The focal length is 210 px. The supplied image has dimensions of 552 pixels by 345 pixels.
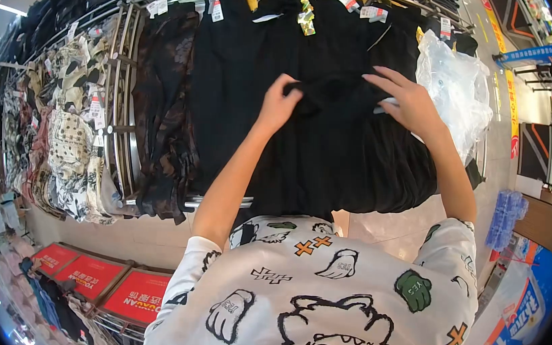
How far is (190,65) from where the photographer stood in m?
0.560

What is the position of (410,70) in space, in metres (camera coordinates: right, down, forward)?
(0.447, -0.325, 0.512)

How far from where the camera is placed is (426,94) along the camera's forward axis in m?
0.261

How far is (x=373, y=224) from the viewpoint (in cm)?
155.1

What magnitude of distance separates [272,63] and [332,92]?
0.625ft

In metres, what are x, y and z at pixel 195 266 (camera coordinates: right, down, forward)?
(-0.120, 0.143, 0.274)

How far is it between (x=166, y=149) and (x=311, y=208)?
1.581 feet

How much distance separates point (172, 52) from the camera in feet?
1.741

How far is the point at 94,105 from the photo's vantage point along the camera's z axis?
448 millimetres

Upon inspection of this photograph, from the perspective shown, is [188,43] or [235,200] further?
[188,43]

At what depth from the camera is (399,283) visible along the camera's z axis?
0.221 meters

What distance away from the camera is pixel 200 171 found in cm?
59.5

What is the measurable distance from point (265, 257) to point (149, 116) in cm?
56.2

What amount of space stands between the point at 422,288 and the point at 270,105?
0.412 metres

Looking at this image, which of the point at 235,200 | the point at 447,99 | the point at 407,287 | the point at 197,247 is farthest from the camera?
the point at 447,99

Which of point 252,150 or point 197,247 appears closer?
point 197,247

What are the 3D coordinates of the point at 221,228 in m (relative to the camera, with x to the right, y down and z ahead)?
(-0.096, 0.101, 0.350)

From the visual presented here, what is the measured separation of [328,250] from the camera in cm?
35.1

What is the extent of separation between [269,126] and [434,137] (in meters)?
0.307

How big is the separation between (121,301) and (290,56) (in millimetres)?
1714

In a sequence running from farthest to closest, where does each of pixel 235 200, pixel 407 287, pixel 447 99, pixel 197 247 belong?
pixel 447 99 → pixel 235 200 → pixel 197 247 → pixel 407 287

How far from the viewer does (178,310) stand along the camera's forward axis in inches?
7.77

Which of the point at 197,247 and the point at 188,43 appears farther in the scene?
the point at 188,43
